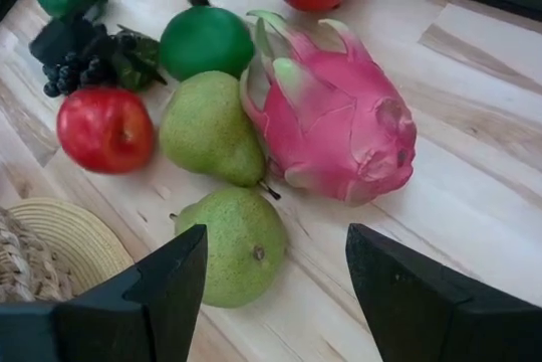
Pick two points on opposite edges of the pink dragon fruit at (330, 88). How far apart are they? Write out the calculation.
True span ~ 11.7 cm
Opposite edges: (319, 193), (338, 21)
Span in pixels = sqrt((338 - 319)**2 + (193 - 21)**2) = 173 px
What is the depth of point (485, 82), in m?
0.233
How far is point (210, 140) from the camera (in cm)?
23.9
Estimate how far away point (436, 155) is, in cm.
23.2
